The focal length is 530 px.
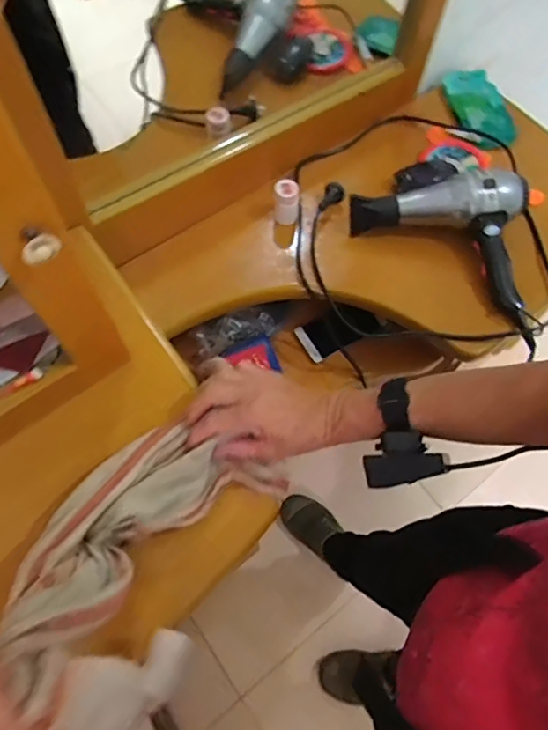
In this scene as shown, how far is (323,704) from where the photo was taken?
118.3 cm

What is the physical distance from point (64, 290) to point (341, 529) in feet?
3.36

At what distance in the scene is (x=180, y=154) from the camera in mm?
881

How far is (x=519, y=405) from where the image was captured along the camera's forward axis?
1.391ft

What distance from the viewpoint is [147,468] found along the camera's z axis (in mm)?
507

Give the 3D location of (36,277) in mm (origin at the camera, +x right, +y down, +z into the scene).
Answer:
(-170, -64, 387)

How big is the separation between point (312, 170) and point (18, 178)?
687 millimetres

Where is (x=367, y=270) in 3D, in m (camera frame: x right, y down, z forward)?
(0.148, -0.149, 0.816)

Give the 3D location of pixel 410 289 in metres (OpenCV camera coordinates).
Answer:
(0.211, -0.119, 0.804)

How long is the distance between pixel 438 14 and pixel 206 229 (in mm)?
490

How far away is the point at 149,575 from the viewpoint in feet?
1.65

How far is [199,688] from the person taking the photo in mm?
1180

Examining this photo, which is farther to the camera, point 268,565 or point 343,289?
point 268,565

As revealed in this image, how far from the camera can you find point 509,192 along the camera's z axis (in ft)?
2.40

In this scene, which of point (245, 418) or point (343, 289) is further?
point (343, 289)

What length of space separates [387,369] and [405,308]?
0.330 feet

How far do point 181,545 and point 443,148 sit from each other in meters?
0.71

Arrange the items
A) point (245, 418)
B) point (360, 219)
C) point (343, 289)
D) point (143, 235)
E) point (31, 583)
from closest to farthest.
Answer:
point (31, 583), point (245, 418), point (360, 219), point (343, 289), point (143, 235)

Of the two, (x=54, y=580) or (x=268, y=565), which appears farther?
(x=268, y=565)

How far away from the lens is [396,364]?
0.82 meters

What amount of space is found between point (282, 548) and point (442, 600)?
0.88m

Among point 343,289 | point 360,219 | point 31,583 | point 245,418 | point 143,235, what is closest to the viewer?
point 31,583

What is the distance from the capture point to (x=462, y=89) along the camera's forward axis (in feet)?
2.89
